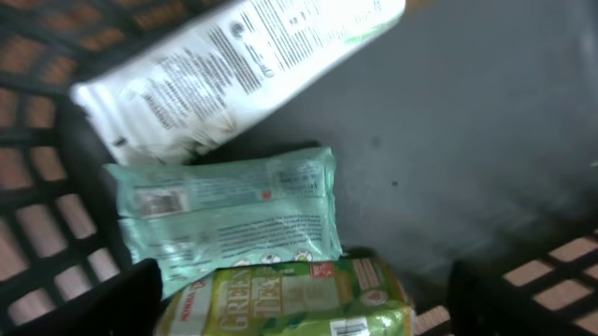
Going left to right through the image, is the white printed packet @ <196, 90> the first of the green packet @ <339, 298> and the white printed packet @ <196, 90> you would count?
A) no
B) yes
B
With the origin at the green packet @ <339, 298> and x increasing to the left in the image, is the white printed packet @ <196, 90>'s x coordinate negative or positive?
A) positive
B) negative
A
